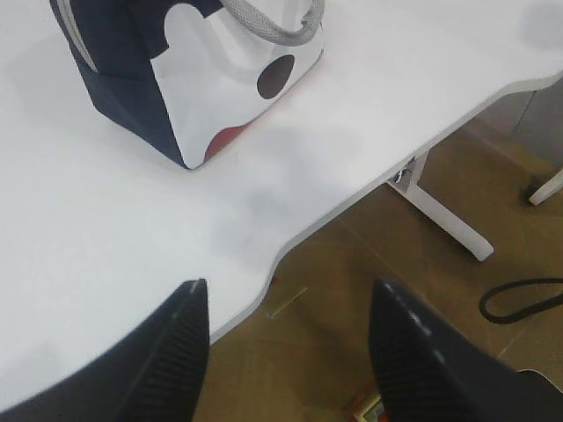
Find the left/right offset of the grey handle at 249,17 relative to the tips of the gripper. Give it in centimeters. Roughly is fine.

left 3

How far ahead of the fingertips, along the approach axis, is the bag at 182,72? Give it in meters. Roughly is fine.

0.26

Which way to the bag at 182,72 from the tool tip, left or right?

left

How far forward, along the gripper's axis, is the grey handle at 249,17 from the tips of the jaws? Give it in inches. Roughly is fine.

10

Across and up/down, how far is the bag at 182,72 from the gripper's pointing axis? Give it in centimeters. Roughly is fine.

left 8 and up 4

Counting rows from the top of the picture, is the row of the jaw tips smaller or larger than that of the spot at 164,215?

larger

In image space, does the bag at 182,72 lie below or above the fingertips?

above

